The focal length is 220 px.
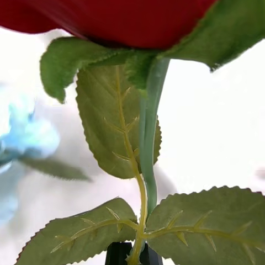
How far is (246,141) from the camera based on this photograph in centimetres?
24.7

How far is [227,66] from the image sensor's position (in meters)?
0.237

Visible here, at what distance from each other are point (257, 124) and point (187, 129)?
82mm

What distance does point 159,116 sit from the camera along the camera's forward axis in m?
0.232

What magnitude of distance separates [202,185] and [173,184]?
0.033 metres

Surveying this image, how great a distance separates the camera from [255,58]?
0.789 feet

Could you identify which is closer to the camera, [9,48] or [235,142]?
[9,48]

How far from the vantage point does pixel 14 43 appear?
219mm

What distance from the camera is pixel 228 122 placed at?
0.796 feet

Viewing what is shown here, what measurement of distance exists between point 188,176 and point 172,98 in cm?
8.9

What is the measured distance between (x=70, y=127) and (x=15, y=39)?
10.4 centimetres

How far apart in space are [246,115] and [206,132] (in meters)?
0.050

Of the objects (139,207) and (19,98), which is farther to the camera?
(139,207)

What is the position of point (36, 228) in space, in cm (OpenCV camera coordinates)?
(-10.8, 10.8, 23.7)

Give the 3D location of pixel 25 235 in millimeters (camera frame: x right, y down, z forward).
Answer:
(-120, 116, 236)

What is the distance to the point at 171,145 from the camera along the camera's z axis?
0.778 feet

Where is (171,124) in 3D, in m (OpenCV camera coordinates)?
(0.043, -0.009, 0.236)

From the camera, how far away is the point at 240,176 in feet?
0.819

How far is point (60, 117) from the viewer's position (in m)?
0.231
